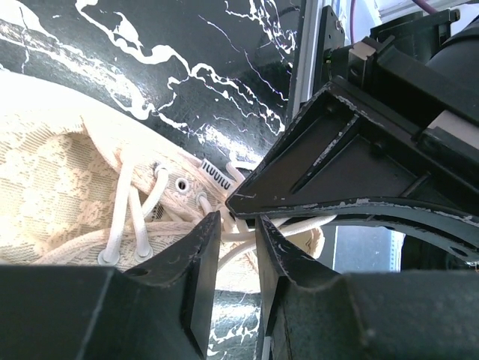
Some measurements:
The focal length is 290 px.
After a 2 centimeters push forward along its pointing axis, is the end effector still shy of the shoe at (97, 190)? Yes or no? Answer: No.
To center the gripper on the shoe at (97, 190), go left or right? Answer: Left.
